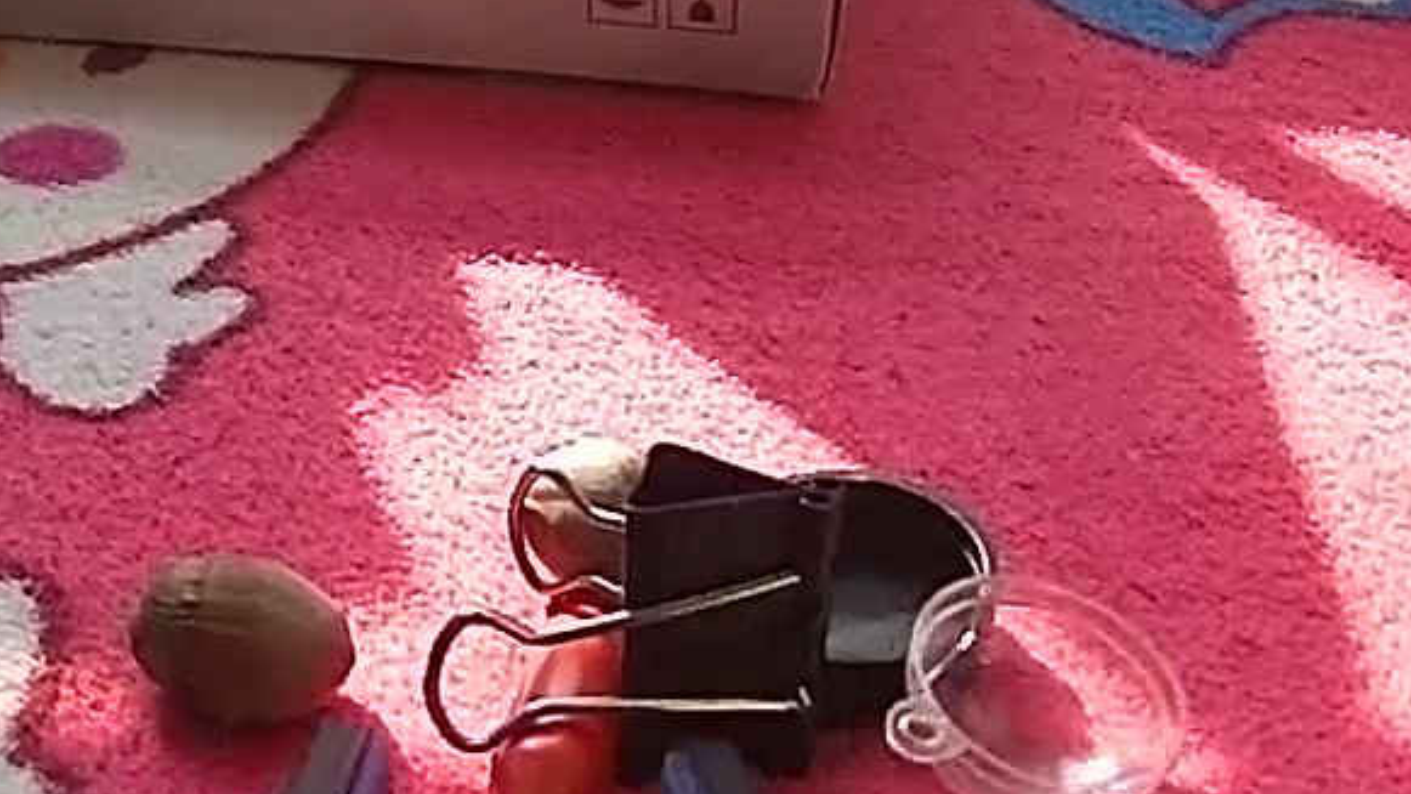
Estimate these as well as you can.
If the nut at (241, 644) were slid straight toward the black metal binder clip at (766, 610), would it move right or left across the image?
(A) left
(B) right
B
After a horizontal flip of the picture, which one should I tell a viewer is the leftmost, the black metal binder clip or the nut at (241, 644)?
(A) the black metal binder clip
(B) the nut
A
